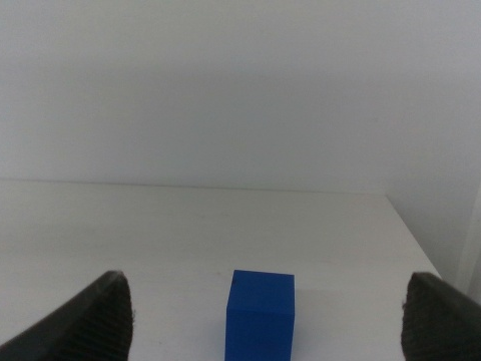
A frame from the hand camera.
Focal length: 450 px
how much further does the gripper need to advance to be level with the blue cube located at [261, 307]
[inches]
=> 6.9 inches
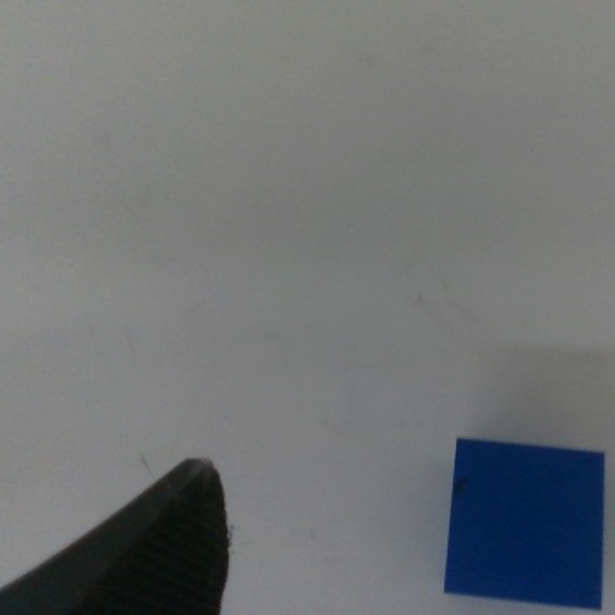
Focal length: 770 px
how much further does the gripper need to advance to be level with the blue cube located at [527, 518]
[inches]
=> 4.2 inches
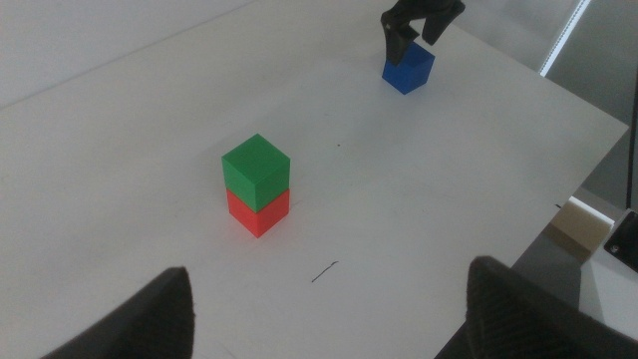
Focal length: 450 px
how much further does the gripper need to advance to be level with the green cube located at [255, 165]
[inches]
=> 13.0 inches
